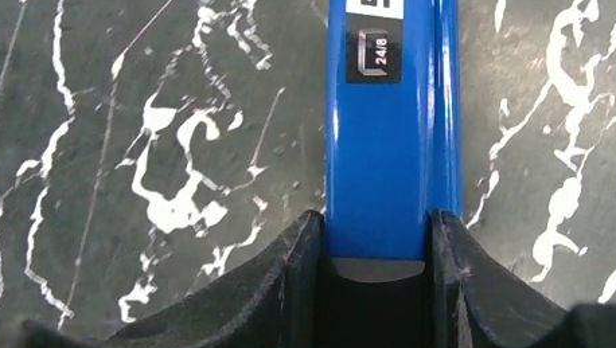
Q1. which is deeper the point at <179, 235> or the point at <566, 195>
Tell me briefly.
A1. The point at <179, 235>.

Q2. So which is further, the point at <526, 259> or the point at <404, 277>? Tell me briefly.
A2. The point at <526, 259>, it's more distant.

Q3. I need to know which is nearer the camera, the point at <596, 262> or the point at <425, 176>. Tell me briefly.
A3. Closer: the point at <425, 176>

